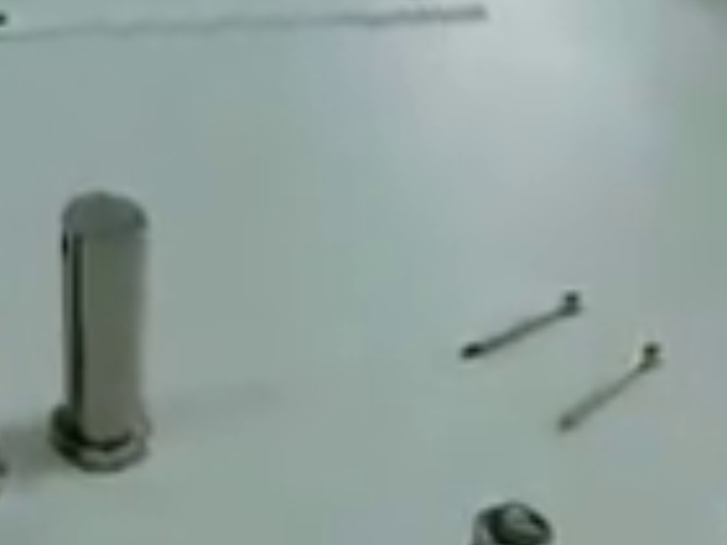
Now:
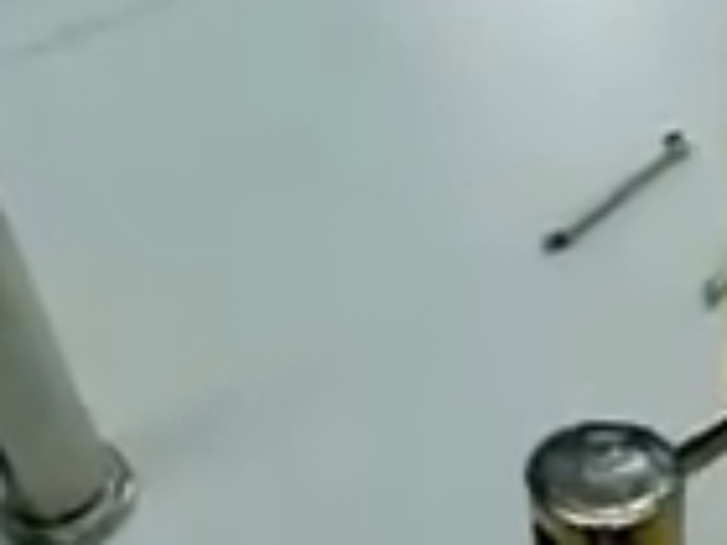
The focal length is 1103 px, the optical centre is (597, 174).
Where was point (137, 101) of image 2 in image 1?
[172, 118]
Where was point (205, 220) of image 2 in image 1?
[219, 246]
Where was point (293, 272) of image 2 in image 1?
[282, 311]
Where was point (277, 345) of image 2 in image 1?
[265, 363]
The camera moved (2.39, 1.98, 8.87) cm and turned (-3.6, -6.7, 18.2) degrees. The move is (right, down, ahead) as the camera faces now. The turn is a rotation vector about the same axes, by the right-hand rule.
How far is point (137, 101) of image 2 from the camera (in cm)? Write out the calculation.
Match in image 1: (172, 118)
Lens distortion: too large to triangulate
Depth: about 30.9 cm
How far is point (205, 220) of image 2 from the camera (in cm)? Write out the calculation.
Match in image 1: (219, 246)
Lens distortion: too large to triangulate
Depth: about 24.9 cm
